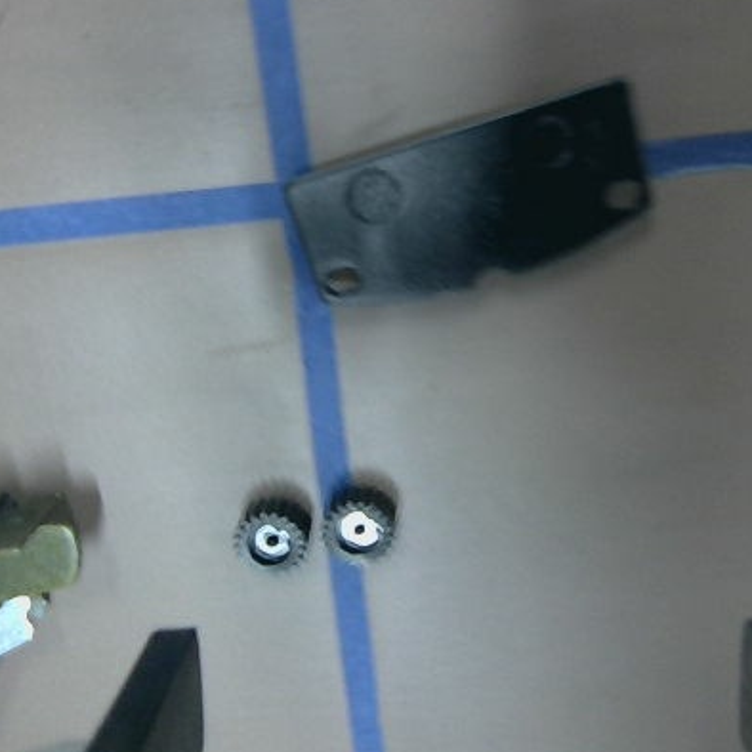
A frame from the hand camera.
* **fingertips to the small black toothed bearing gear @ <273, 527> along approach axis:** 97 mm
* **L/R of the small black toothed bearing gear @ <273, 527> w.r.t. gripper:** left
